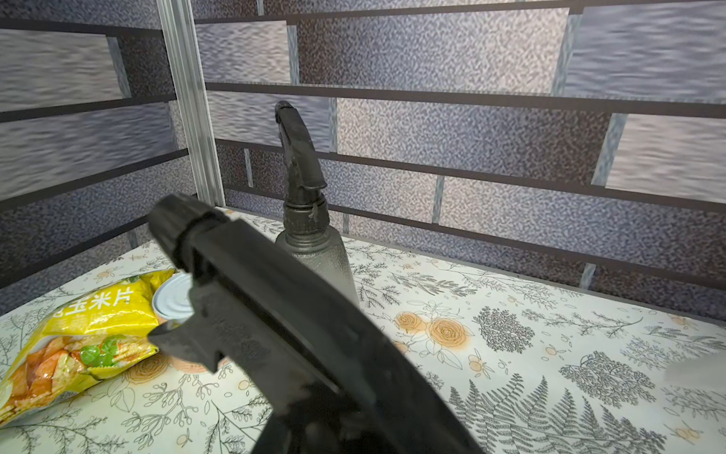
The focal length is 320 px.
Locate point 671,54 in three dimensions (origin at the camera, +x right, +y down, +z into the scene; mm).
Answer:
(311, -163, 328)

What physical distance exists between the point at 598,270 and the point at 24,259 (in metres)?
0.746

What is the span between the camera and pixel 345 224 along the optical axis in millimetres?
553

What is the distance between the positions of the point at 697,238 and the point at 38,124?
0.801 m

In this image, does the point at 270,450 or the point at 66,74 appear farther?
the point at 66,74

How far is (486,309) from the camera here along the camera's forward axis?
370mm

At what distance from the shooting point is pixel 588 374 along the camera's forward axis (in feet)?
0.984

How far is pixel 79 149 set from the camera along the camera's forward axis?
0.424 m

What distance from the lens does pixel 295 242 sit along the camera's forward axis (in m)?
0.211

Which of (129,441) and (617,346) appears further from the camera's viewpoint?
(617,346)

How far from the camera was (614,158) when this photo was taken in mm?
378

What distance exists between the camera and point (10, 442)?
0.229 meters

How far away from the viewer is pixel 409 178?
0.479 meters

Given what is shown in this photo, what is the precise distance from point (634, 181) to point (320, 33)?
1.422ft

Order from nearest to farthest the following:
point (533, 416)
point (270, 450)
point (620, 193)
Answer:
point (270, 450) < point (533, 416) < point (620, 193)

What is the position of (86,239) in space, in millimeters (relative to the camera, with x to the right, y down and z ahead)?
(-412, 17, 455)

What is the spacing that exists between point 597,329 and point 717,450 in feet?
0.382

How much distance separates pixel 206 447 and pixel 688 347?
0.452 metres

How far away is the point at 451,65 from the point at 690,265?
1.183ft

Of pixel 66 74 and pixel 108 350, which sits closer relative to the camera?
pixel 108 350

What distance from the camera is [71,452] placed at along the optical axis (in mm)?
226

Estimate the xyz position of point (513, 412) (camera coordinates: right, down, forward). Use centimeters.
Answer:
(12.2, 14.0, 26.6)

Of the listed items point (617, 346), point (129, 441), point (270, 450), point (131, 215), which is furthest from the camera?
point (131, 215)
